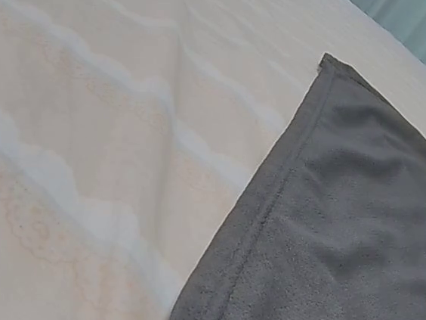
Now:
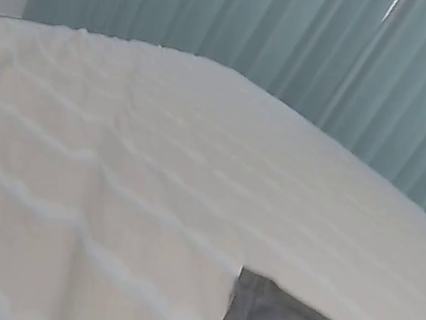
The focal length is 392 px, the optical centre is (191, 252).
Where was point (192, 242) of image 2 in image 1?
[268, 67]
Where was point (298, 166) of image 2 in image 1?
[353, 41]
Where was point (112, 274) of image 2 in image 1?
[208, 72]
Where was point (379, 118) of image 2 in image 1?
out of view
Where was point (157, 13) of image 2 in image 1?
out of view
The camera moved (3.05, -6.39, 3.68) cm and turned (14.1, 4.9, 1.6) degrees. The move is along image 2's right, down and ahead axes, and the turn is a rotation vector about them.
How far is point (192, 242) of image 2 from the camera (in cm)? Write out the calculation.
Match in image 1: (268, 67)
Lens distortion: too large to triangulate
Estimated depth ≈ 28.1 cm
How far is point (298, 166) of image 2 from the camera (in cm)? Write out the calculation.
Match in image 1: (353, 41)
Lens distortion: too large to triangulate
Estimated depth ≈ 64.1 cm
